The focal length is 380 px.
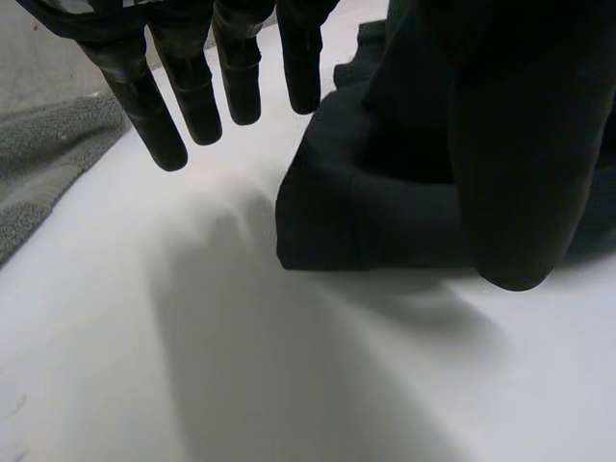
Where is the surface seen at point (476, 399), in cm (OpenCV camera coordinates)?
(5.4, 5.3, 12.0)

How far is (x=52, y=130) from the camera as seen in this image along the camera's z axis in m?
0.294

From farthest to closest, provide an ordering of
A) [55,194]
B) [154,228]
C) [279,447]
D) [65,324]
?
[55,194], [154,228], [65,324], [279,447]

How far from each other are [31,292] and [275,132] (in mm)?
182

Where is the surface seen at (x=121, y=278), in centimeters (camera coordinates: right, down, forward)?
(-9.4, 2.2, 18.9)

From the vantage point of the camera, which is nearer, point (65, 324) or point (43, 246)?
point (65, 324)

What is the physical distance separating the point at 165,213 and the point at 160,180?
0.154 feet

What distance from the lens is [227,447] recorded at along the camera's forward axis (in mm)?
120

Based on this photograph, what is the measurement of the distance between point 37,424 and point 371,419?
0.118 metres

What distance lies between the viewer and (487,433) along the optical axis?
113 mm

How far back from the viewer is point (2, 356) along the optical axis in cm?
16.4

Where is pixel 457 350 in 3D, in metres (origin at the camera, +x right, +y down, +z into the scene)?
(0.052, 0.041, 0.132)

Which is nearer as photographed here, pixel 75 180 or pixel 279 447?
pixel 279 447

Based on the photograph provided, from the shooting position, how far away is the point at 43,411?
0.450ft

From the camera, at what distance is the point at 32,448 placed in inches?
4.99

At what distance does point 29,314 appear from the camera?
18.3 centimetres

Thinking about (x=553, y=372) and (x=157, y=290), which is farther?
(x=157, y=290)

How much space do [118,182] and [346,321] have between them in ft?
0.694

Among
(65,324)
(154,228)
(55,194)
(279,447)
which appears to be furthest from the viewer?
(55,194)

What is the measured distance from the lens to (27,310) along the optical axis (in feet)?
0.608

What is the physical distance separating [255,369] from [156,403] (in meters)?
0.037

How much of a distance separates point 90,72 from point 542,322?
0.667 meters

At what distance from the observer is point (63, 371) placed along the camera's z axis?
0.496ft
